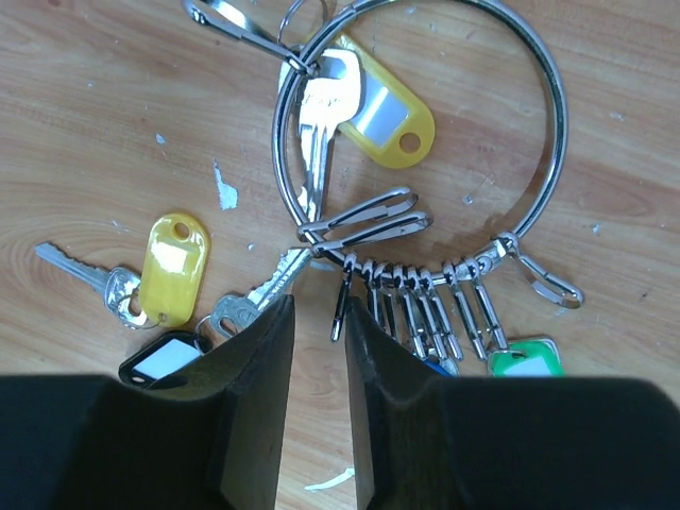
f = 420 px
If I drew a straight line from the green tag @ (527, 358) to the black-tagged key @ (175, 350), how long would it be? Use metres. 0.134 metres.
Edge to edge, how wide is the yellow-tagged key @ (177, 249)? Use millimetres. 23 millimetres.
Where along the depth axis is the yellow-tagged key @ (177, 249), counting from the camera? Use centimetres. 15.2 centimetres.
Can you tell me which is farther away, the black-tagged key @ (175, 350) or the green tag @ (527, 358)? The black-tagged key.
